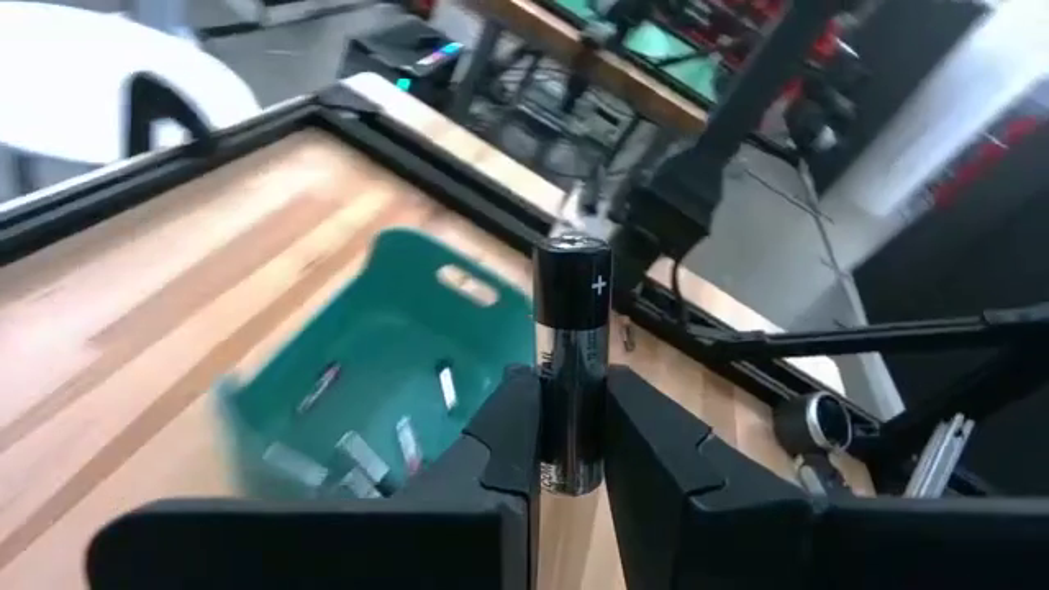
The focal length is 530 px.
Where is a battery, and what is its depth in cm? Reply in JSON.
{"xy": [574, 254], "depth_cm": 9.4}
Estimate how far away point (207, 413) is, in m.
0.316
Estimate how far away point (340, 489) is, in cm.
31.9
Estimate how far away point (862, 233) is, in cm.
380.5
